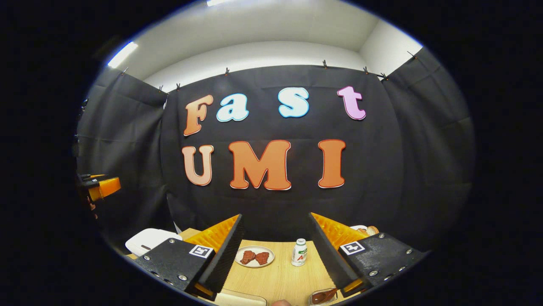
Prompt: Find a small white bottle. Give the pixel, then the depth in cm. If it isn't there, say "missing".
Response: (x=299, y=253), 40.8 centimeters

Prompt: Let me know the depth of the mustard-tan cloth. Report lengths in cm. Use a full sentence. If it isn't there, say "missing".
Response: missing

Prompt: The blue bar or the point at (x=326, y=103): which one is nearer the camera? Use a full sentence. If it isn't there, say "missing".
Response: missing

